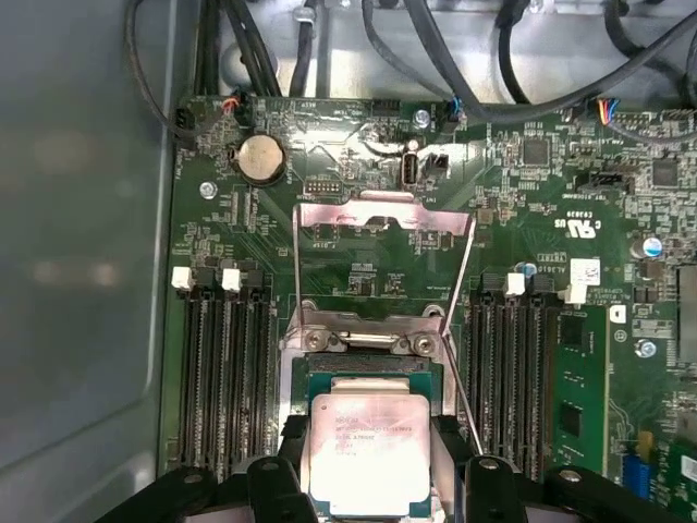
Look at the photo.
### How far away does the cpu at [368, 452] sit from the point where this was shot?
15.6 centimetres

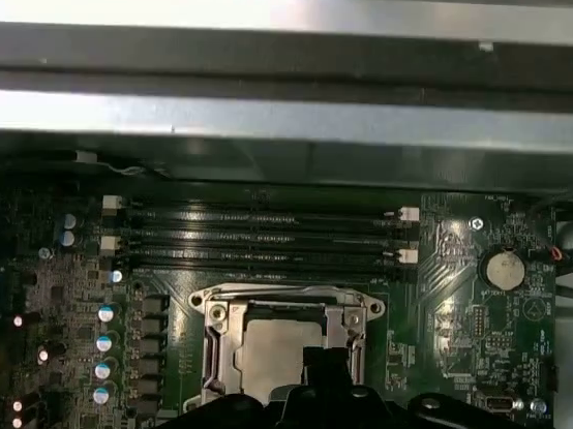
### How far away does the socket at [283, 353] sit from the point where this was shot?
20.8 centimetres

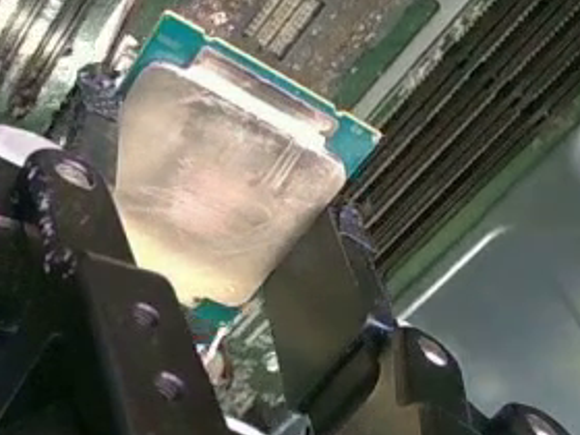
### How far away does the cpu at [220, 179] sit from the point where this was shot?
14.6 centimetres

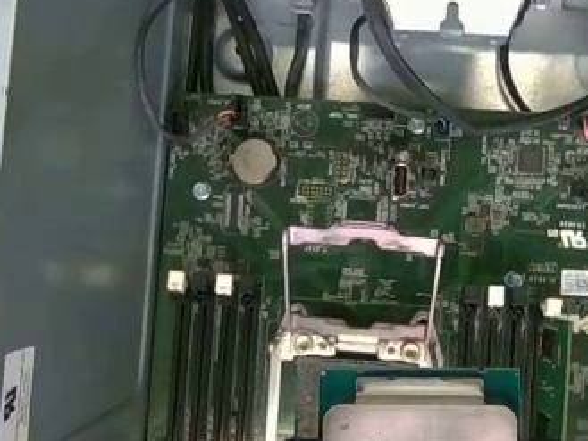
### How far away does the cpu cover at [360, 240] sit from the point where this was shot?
31.5 centimetres

